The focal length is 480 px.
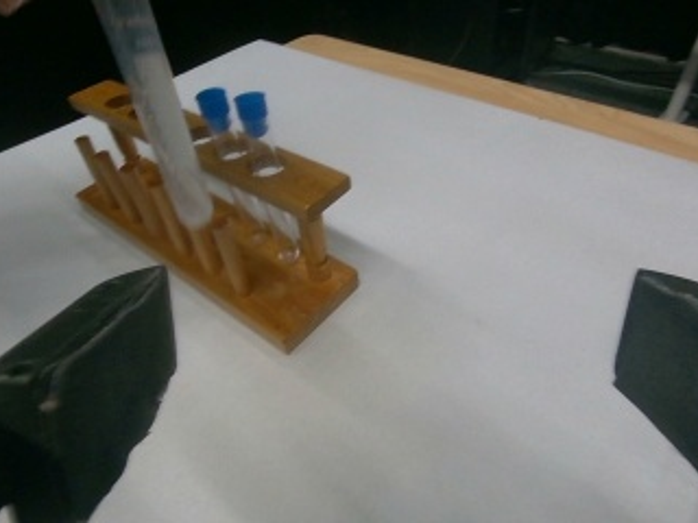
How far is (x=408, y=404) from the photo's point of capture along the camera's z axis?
24.6 cm

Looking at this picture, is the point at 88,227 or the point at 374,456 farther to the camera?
the point at 88,227

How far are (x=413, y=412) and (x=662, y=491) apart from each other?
0.369 feet

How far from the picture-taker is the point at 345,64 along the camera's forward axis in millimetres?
563

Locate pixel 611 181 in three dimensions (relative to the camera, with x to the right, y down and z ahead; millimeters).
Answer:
(204, -62, 367)

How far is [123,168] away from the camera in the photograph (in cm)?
29.8

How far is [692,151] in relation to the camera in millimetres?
423

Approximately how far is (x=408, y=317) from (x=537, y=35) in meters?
1.714

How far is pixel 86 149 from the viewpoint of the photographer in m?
0.322

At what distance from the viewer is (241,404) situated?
25.2 cm

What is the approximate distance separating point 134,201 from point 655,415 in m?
0.312

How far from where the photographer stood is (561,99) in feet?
1.669

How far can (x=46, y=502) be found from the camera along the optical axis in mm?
58

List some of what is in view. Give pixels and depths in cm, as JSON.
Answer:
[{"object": "rack", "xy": [256, 280], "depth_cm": 29.7}]

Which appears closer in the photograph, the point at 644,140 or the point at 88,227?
the point at 88,227

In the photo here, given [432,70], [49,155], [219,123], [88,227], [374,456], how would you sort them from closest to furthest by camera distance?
[374,456]
[219,123]
[88,227]
[49,155]
[432,70]

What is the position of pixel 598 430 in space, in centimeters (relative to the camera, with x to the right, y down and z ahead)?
(12.1, 8.2, 22.9)

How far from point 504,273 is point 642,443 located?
0.396ft
